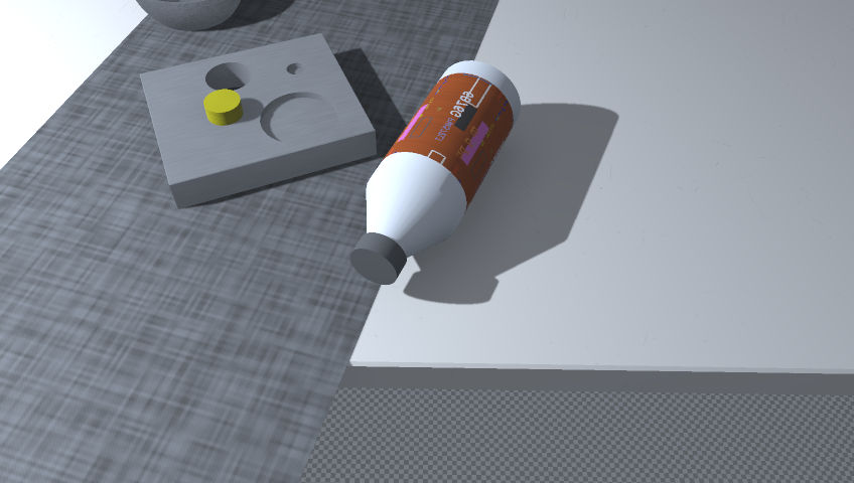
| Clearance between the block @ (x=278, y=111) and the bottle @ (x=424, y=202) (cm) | 2.5 cm |
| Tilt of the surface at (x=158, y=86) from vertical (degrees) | 90° |
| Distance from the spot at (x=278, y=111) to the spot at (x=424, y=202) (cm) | 15.9 cm |
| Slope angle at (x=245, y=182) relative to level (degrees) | 90° |
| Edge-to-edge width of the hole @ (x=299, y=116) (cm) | 5.4 cm |
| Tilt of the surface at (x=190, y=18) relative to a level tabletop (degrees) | 70° |
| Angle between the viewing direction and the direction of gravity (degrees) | 39° |
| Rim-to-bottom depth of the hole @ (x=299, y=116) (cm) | 0.5 cm |
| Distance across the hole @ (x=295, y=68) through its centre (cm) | 1.4 cm |
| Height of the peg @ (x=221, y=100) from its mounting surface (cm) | 1.2 cm |
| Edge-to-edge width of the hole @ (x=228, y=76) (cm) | 3.4 cm |
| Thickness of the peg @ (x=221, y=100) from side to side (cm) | 2.5 cm |
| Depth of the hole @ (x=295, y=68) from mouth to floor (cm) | 0.5 cm |
